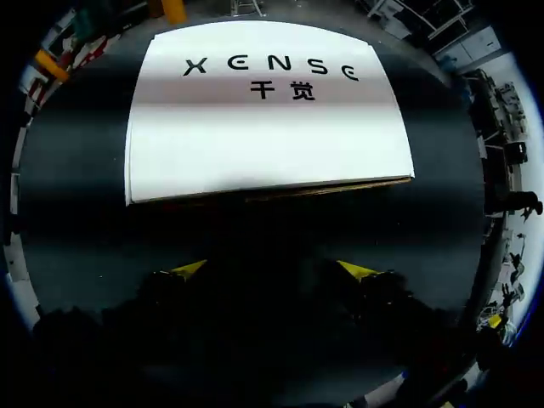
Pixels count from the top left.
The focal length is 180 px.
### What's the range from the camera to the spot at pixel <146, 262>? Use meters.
Looks like 0.114 meters.

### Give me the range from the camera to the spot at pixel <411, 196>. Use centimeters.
I'd say 15.6 centimeters.

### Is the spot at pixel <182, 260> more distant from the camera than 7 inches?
No

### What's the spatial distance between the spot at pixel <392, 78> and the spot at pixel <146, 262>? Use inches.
Around 13.6 inches.

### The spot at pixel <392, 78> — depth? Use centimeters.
Close to 16.1 centimeters.

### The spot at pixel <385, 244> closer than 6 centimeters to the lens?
No

